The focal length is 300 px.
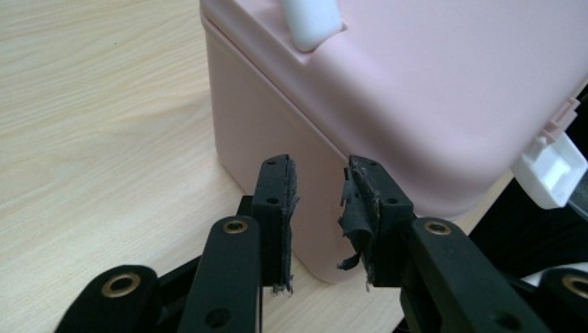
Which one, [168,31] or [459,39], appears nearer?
[459,39]

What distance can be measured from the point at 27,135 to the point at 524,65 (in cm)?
31.9

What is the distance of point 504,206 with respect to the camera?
0.362 meters

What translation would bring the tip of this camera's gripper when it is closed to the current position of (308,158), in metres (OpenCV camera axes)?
(-0.003, -0.011, 0.023)

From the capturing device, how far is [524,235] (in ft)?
1.136

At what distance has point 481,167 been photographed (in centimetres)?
9.4

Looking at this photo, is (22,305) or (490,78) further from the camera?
(22,305)

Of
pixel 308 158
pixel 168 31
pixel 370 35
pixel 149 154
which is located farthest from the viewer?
pixel 168 31

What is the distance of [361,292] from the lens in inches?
8.28

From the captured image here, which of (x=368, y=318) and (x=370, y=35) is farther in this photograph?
(x=368, y=318)

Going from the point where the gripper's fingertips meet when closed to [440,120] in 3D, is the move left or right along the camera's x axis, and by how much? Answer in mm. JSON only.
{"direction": "right", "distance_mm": 38}

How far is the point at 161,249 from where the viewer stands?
0.202 meters

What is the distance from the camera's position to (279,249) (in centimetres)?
7.7

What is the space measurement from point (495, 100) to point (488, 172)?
29mm

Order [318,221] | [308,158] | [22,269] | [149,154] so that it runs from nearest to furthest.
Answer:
[308,158], [318,221], [22,269], [149,154]

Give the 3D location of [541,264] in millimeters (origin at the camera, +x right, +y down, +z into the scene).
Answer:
(275, 109, 332)

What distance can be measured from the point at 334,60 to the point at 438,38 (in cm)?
4.8

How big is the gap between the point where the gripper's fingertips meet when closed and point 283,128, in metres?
0.038

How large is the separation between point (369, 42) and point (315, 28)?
0.021m

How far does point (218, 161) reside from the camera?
0.247m

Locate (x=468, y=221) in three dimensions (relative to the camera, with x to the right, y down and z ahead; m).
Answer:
(0.150, 0.047, 0.257)

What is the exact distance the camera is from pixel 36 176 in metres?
0.215

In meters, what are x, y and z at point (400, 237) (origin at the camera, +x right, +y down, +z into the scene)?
(0.027, 0.018, 0.075)

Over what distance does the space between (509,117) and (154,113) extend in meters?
0.255

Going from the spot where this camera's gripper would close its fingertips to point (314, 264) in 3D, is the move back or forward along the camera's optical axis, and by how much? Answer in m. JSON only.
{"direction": "forward", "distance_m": 0.082}

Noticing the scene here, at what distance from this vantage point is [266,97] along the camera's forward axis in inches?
5.29

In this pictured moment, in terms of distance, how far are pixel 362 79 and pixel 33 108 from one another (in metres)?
0.277
